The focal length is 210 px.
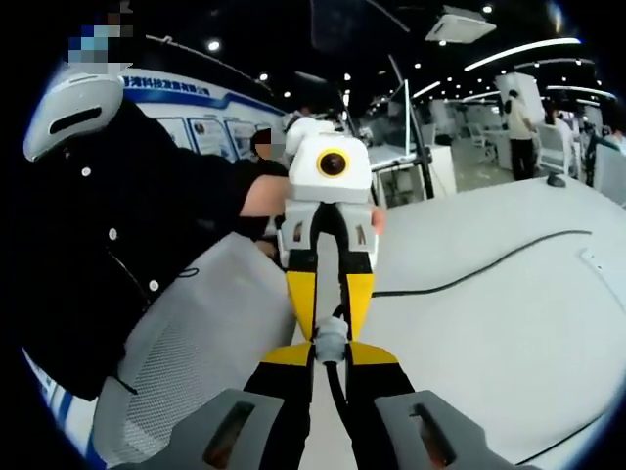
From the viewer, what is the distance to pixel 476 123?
3103 millimetres

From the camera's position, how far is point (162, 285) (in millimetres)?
232

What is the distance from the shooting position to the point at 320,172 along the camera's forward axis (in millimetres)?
159

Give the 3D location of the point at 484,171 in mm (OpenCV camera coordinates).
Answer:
(2973, -1305, 2749)

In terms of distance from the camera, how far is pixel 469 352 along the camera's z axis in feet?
0.57

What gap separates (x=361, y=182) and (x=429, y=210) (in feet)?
1.53

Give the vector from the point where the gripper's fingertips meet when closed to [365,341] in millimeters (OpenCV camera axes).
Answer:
(55, 69, 128)

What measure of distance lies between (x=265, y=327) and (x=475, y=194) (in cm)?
69.3

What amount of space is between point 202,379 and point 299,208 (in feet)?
0.80

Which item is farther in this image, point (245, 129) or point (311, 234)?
point (245, 129)

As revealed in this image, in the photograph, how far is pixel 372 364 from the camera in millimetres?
81

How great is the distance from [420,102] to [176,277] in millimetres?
5465

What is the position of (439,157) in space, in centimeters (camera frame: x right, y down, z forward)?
(109.1, -79.6, 157.3)

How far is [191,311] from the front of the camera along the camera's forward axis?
24.1 cm

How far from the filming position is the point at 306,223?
16.9 centimetres

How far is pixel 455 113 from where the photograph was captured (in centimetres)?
343.7

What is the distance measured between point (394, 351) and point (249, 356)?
20.2 cm

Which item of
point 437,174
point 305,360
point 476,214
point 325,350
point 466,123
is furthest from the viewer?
point 466,123

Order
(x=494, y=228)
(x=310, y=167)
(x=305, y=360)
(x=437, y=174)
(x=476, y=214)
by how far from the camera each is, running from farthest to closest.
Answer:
(x=437, y=174) → (x=476, y=214) → (x=494, y=228) → (x=310, y=167) → (x=305, y=360)

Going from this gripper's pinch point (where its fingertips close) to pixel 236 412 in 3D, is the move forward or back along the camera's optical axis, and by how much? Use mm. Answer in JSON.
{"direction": "back", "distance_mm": 78}

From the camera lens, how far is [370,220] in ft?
0.57

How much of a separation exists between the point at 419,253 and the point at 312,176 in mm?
310

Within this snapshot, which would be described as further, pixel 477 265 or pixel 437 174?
pixel 437 174

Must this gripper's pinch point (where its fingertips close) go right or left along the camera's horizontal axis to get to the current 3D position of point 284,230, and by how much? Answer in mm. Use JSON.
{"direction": "left", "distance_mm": 34}

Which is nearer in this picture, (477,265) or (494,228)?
(477,265)

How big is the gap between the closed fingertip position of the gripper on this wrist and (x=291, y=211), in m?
0.10

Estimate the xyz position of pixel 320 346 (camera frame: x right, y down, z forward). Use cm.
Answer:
(-0.1, 6.1, 11.3)
